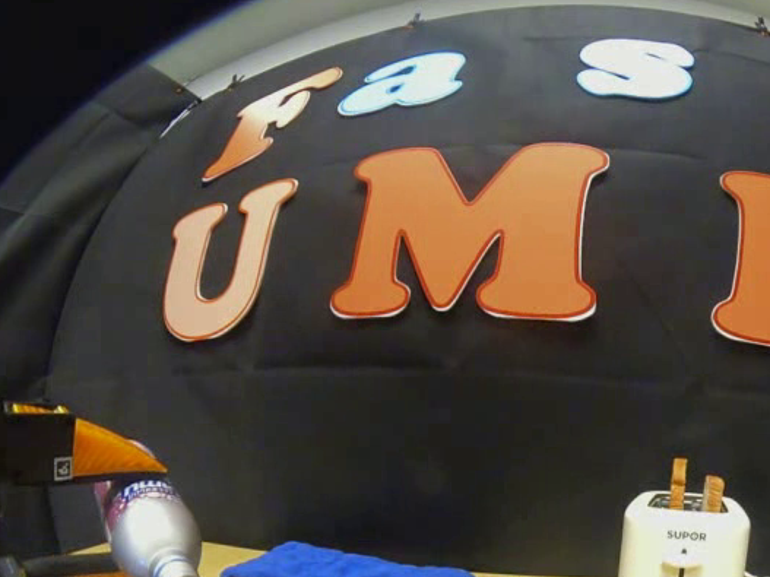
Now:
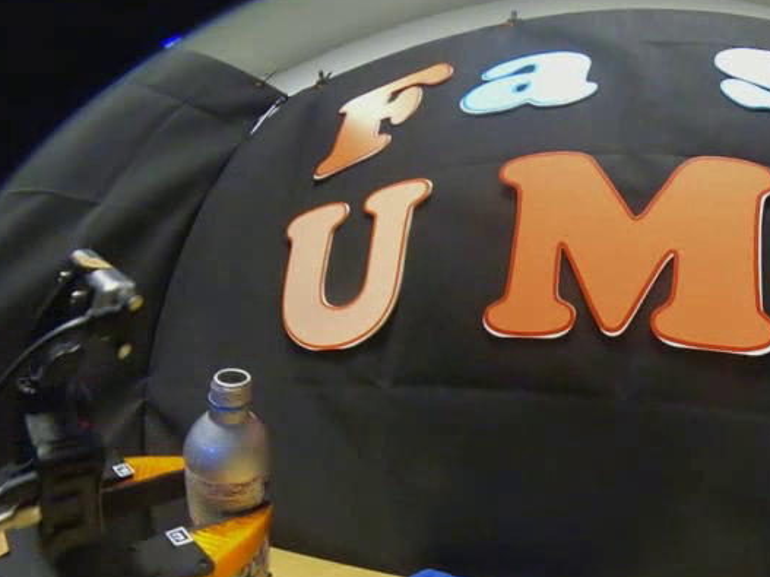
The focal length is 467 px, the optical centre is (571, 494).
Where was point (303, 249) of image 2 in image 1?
[184, 247]
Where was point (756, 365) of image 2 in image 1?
[577, 331]
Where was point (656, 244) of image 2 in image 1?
[485, 225]
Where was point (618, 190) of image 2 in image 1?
[457, 179]
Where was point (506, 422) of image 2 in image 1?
[349, 398]
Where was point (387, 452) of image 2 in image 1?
[250, 433]
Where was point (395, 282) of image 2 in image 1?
[258, 274]
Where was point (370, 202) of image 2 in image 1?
[244, 201]
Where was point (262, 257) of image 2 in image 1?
[151, 256]
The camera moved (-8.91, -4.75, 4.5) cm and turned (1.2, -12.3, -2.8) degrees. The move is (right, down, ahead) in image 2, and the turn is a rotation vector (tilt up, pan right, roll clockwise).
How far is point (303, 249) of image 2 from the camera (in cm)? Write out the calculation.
In image 1: (184, 247)
Lens distortion: too large to triangulate
Depth by eye ≈ 64.0 cm
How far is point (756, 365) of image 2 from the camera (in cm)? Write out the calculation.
In image 1: (577, 331)
Lens distortion: too large to triangulate
Depth by eye ≈ 54.5 cm
